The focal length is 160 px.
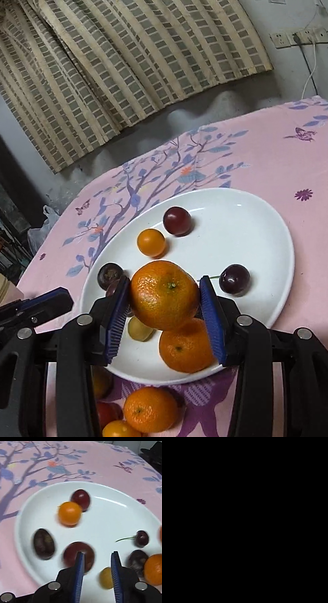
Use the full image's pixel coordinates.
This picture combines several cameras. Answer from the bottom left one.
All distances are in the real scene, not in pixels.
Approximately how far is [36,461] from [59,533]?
251 millimetres

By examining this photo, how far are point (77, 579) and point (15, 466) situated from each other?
0.36 meters

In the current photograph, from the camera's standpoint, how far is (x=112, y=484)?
40.6 cm

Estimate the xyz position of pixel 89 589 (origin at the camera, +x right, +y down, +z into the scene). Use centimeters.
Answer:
(0.9, 8.7, 18.7)

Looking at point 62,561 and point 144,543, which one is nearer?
point 62,561

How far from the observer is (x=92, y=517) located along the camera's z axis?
28.9cm

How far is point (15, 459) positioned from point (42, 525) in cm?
25.1

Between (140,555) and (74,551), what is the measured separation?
9.9 centimetres

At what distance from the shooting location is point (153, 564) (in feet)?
0.60

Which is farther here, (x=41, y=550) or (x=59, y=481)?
(x=59, y=481)

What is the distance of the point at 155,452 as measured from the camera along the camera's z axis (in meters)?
1.09

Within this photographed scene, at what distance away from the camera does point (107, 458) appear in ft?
1.78

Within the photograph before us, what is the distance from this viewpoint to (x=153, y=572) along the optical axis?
0.18 metres

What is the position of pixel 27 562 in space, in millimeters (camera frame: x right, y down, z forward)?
(-61, 45, 165)

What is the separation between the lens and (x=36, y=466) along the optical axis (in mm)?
376

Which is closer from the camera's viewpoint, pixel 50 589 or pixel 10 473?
pixel 50 589

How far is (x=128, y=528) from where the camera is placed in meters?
0.29
